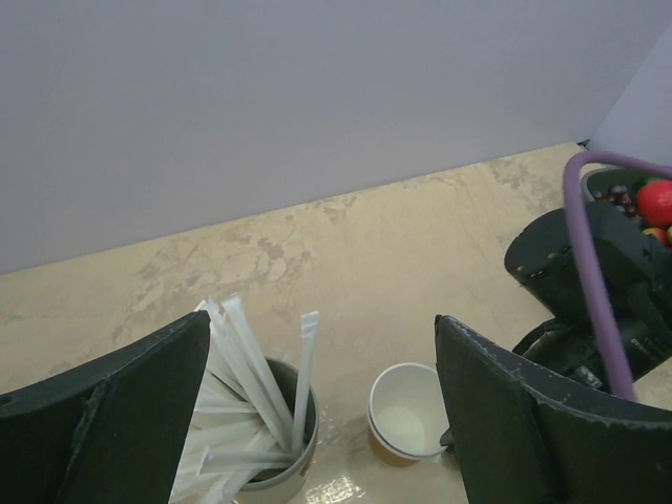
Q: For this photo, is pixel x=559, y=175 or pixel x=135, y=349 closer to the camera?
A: pixel x=135, y=349
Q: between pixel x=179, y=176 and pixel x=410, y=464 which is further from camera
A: pixel x=179, y=176
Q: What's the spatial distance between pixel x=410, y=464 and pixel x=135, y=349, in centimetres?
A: ~43.3 centimeters
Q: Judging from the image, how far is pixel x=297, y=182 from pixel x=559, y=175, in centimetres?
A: ~52.6 centimeters
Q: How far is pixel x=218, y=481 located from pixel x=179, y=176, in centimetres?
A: ~42.1 centimeters
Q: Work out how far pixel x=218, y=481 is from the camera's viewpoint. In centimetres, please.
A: ~25.4 centimeters
